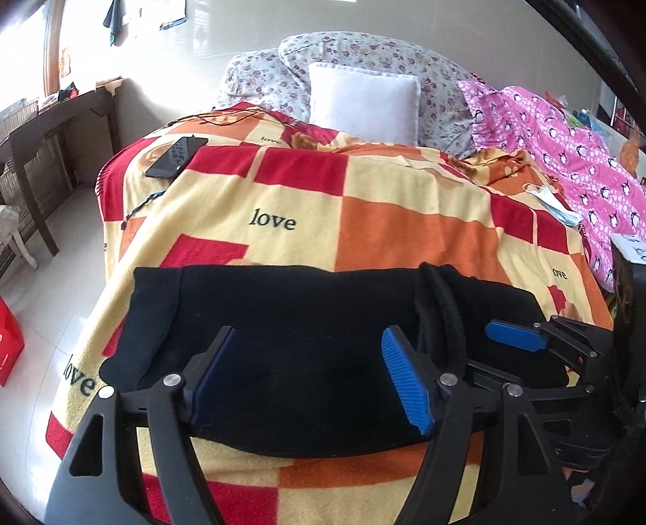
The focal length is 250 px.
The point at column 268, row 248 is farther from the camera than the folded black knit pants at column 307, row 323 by 8.2cm.
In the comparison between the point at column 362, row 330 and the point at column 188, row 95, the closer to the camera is the point at column 362, row 330.
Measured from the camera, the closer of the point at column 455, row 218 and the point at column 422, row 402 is the point at column 422, row 402.
